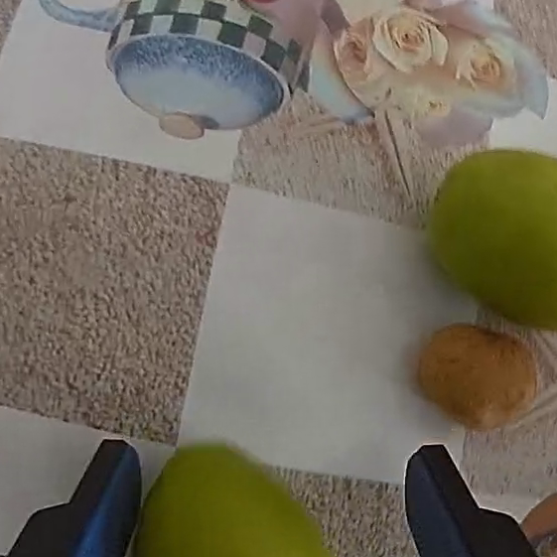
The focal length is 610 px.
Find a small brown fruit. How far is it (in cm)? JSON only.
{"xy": [476, 372], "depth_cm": 12.4}
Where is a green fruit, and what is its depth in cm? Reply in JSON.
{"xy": [525, 228], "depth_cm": 11.6}
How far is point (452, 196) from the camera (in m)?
0.13
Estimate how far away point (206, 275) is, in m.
0.14
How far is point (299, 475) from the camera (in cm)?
13.0
